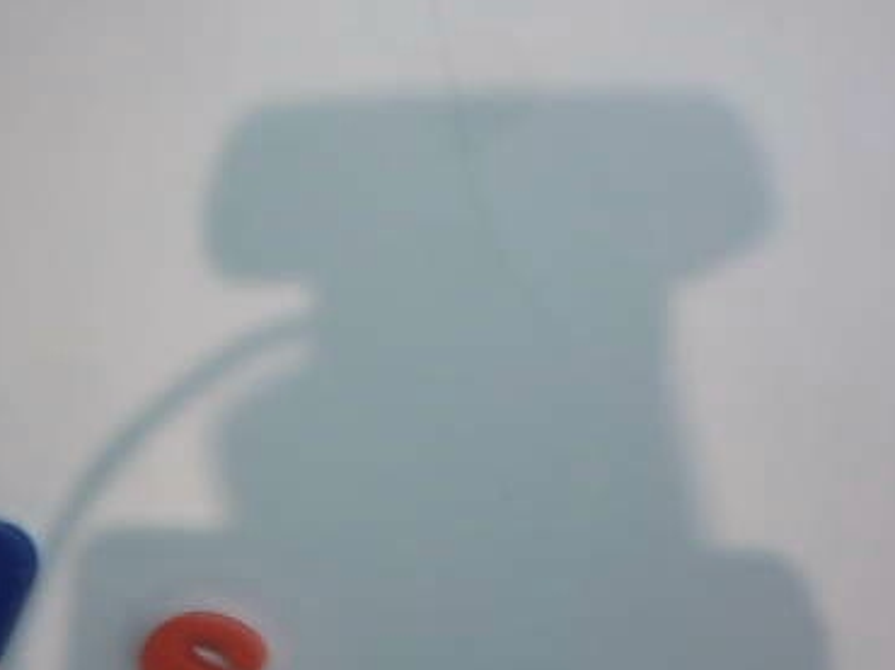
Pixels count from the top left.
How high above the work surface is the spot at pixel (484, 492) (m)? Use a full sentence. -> Measured up from the work surface, the spot at pixel (484, 492) is at 0.000 metres.
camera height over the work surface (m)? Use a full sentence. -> The camera is 0.169 metres above the work surface.
